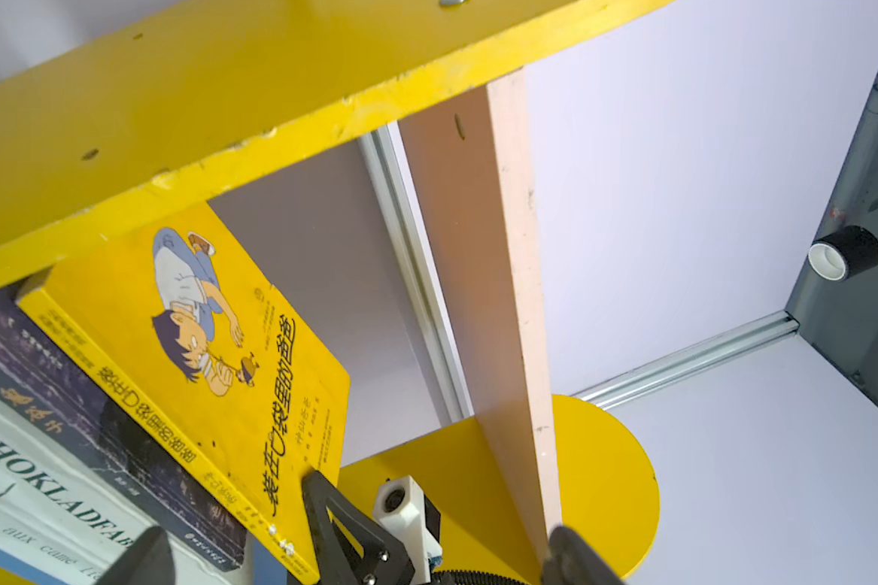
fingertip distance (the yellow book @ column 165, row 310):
18 cm
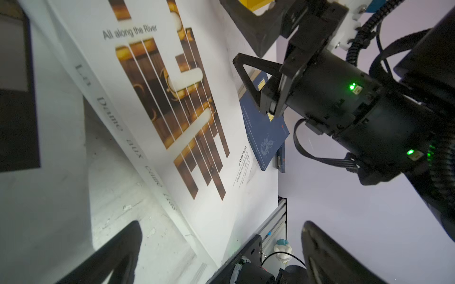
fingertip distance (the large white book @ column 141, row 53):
12 cm
